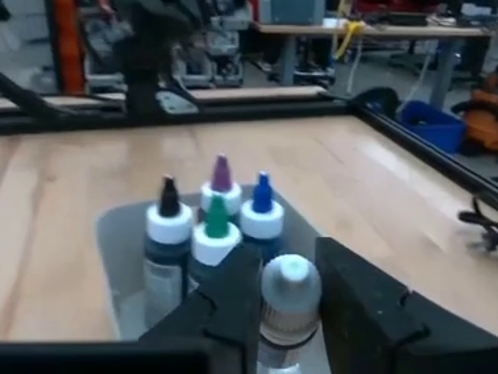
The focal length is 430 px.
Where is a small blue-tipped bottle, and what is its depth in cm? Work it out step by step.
Position in the image: (262, 211)
Opposite edges: (240, 217), (283, 217)
Size in pixels = 283 − 240 = 43 px
Actual size ≈ 2.7 cm
Depth = focal length × actual size ÷ size in pixels = 430 × 2.7 ÷ 43 = 27.0 cm
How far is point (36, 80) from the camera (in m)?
2.482
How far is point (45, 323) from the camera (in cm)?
30.6
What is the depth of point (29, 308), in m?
0.318
